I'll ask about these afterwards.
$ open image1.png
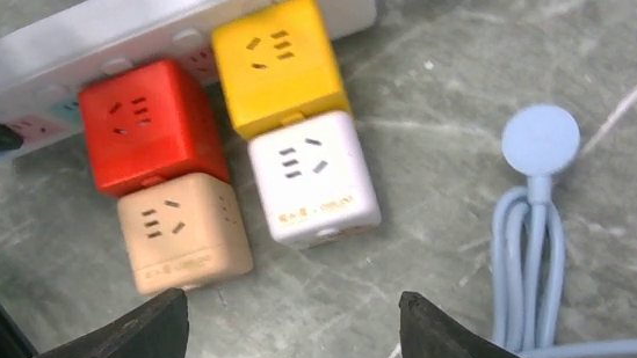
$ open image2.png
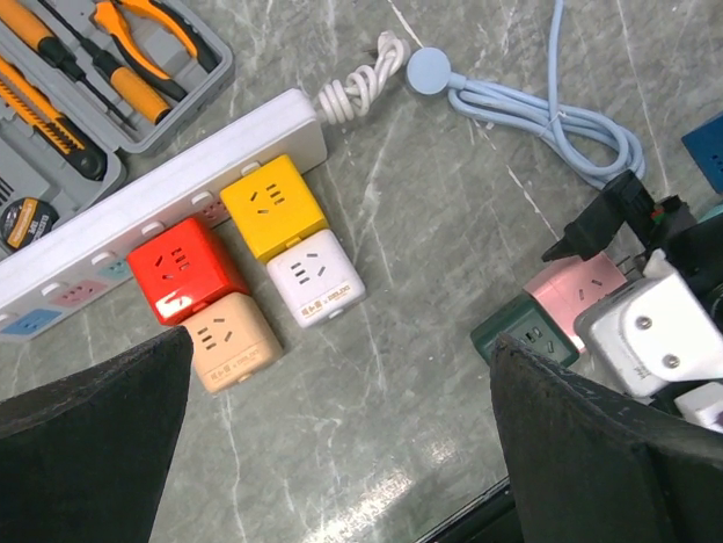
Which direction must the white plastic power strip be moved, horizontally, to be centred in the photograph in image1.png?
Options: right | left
right
